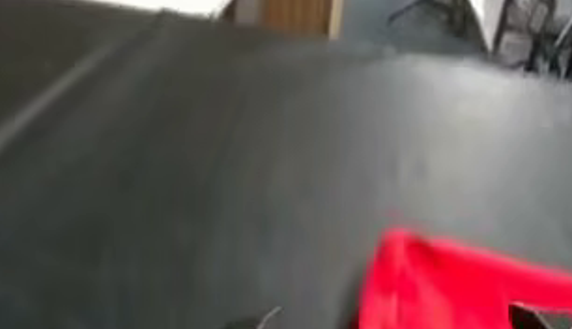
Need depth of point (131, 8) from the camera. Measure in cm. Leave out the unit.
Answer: 60.1
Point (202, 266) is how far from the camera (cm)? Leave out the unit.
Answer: 30.3
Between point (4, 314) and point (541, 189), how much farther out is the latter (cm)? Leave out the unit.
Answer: 13.3
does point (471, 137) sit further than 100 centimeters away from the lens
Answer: no
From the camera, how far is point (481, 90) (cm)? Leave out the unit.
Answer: 53.3
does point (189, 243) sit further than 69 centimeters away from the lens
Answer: no
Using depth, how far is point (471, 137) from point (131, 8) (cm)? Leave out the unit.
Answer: 34.2
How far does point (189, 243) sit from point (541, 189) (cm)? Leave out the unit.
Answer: 23.7
